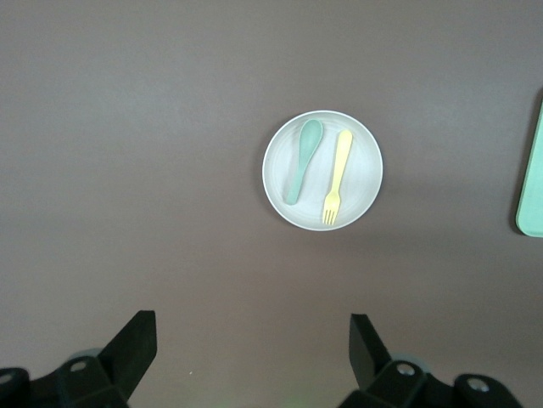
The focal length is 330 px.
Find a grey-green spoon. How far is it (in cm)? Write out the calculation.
Location: (301, 160)
Endpoints: (294, 203), (315, 119)
Size in the image = √((315 - 294)² + (203 - 119)²) = 87 px
Actual size ≈ 14.3 cm
Depth = focal length × actual size / size in the image = 330 × 14.3 / 87 = 54.2 cm
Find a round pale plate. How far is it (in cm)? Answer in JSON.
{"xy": [357, 190], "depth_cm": 56.9}
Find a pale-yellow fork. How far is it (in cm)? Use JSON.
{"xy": [337, 178], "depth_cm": 55.8}
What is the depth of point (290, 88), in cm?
54.1
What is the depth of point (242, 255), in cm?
59.5
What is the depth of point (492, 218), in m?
0.58
